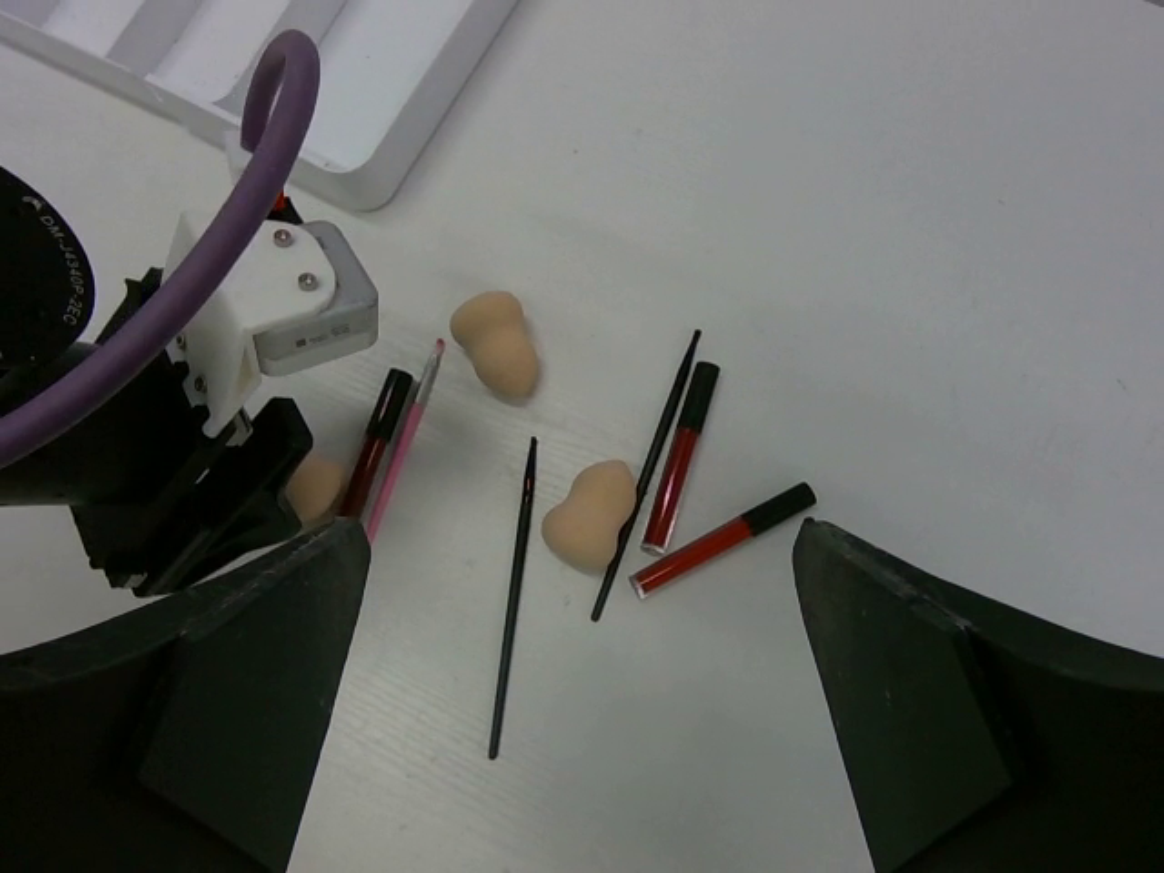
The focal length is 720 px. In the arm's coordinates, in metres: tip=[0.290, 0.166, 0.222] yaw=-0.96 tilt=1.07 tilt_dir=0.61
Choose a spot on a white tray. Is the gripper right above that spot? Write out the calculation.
White tray: at (175, 55)
Spot straight below the gripper: (584, 566)
Error right in the picture ≈ -0.244 m
Error up in the picture ≈ 0.302 m
Picture right, in the arm's axes = (cos(yaw), sin(yaw)) = (cos(-0.96), sin(-0.96)) = (0.574, -0.819)
Picture up, in the arm's axes = (-sin(yaw), cos(yaw)) = (0.819, 0.574)
Move = error right · picture right + error up · picture up = -0.244 · (0.574, -0.819) + 0.302 · (0.819, 0.574) = (0.107, 0.373) m
Goal = tip + move = (0.290, 0.166) + (0.107, 0.373) = (0.397, 0.539) m
Distance to move = √(0.107² + 0.373²) = 0.388 m
Lined up (within 0.02 m)? 0.388 ≥ 0.02, so no
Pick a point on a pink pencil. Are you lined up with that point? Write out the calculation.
Pink pencil: at (433, 359)
Spot straight below the gripper: (584, 566)
Error right in the picture ≈ -0.081 m
Error up in the picture ≈ 0.111 m
Picture right, in the arm's axes = (cos(yaw), sin(yaw)) = (cos(-0.96), sin(-0.96)) = (0.574, -0.819)
Picture up, in the arm's axes = (-sin(yaw), cos(yaw)) = (0.819, 0.574)
Move = error right · picture right + error up · picture up = -0.081 · (0.574, -0.819) + 0.111 · (0.819, 0.574) = (0.044, 0.130) m
Goal = tip + move = (0.290, 0.166) + (0.044, 0.130) = (0.334, 0.296) m
Distance to move = √(0.044² + 0.130²) = 0.137 m
Lined up (within 0.02 m)? 0.137 ≥ 0.02, so no
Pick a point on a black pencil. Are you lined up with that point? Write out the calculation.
Black pencil: at (531, 459)
Spot straight below the gripper: (584, 566)
Error right in the picture ≈ -0.028 m
Error up in the picture ≈ 0.055 m
Picture right, in the arm's axes = (cos(yaw), sin(yaw)) = (cos(-0.96), sin(-0.96)) = (0.574, -0.819)
Picture up, in the arm's axes = (-sin(yaw), cos(yaw)) = (0.819, 0.574)
Move = error right · picture right + error up · picture up = -0.028 · (0.574, -0.819) + 0.055 · (0.819, 0.574) = (0.029, 0.055) m
Goal = tip + move = (0.290, 0.166) + (0.029, 0.055) = (0.319, 0.221) m
Distance to move = √(0.029² + 0.055²) = 0.062 m
Lined up (within 0.02 m)? 0.062 ≥ 0.02, so no
